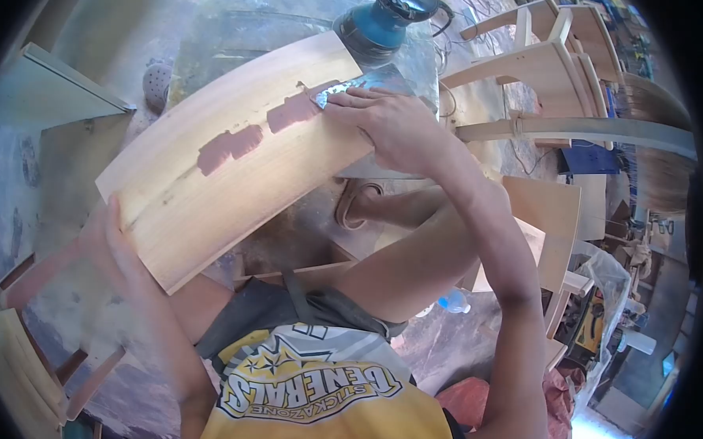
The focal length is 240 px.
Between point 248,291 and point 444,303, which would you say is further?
point 444,303

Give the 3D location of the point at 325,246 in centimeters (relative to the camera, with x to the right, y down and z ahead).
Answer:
(-7.9, 8.2, 72.5)

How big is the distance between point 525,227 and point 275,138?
0.648m

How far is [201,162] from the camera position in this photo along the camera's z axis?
245 millimetres

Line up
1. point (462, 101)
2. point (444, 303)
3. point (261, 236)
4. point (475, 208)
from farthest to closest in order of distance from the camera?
1. point (462, 101)
2. point (444, 303)
3. point (261, 236)
4. point (475, 208)

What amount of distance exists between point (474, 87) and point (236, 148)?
1.105 m

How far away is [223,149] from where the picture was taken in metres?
0.255

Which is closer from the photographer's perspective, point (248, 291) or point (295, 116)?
point (295, 116)

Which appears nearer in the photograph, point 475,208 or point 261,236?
point 475,208

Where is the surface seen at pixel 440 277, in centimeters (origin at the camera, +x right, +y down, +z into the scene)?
(13.7, 8.8, 35.0)

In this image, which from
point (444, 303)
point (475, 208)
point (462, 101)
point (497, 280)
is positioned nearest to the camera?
point (475, 208)

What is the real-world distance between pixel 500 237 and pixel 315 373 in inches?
10.80

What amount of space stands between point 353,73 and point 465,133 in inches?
27.90

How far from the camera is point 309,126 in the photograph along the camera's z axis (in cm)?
29.5

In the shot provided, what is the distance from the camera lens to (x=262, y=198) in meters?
0.285

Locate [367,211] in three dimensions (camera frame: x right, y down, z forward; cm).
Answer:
(4.2, -2.0, 62.4)

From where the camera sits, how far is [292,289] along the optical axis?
1.516 ft

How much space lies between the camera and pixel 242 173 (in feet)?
0.884

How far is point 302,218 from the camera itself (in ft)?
2.298

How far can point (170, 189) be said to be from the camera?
232 millimetres

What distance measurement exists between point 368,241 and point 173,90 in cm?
68.7

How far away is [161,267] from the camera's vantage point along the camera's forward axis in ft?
0.774

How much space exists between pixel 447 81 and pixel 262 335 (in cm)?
93.1
